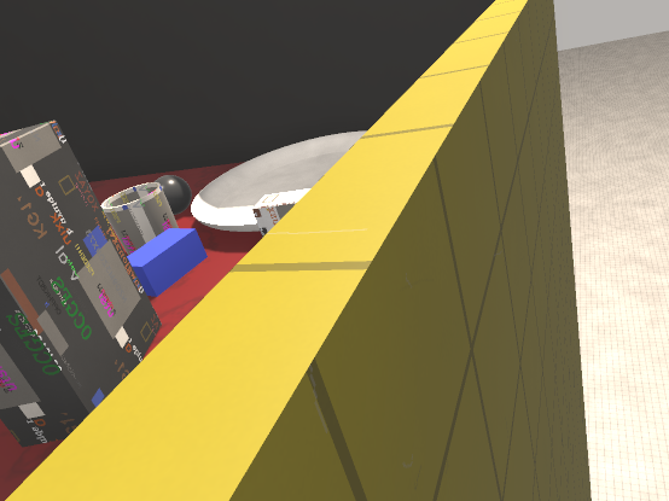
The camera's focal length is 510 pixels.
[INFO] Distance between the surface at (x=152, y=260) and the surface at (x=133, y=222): 2.9 inches
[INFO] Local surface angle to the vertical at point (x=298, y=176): 90°
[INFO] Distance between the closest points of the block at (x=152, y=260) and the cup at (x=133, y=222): 0.9 inches
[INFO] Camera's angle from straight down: 63°
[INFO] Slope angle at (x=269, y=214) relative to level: 90°
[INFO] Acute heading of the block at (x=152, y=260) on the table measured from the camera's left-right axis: 59°
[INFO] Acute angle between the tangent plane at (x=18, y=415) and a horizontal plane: 90°
